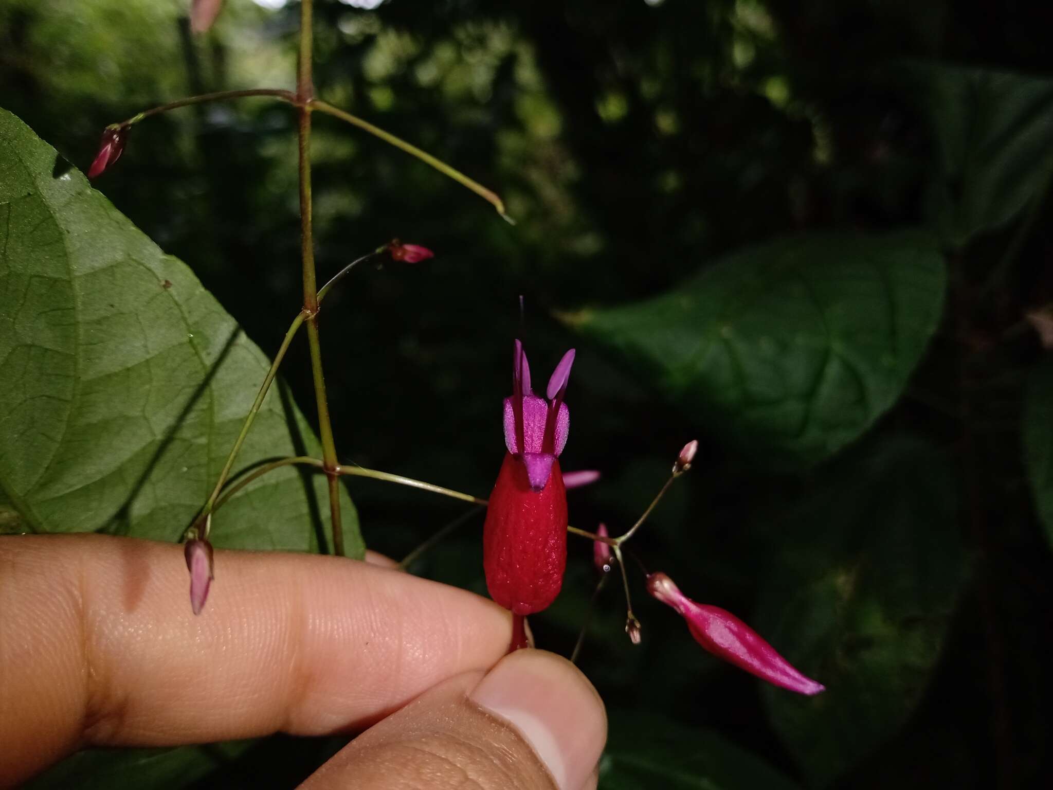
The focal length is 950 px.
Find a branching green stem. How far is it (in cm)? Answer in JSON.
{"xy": [416, 154], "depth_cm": 8.4}
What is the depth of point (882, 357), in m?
0.116
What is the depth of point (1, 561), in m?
0.084
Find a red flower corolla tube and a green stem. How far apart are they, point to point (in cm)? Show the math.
Red flower corolla tube: at (529, 496), depth ≈ 8.3 cm
Green stem: at (252, 415), depth ≈ 8.1 cm
Difference across the image ≈ 2.5 cm
Depth difference = 8.3 − 8.1 = 0.2 cm
Distance = √(difference across the image² + depth difference²) = √(2.5² + 0.2²) = 2.5 cm
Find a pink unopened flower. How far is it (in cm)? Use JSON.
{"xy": [730, 639], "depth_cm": 8.5}
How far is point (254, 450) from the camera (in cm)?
9.4
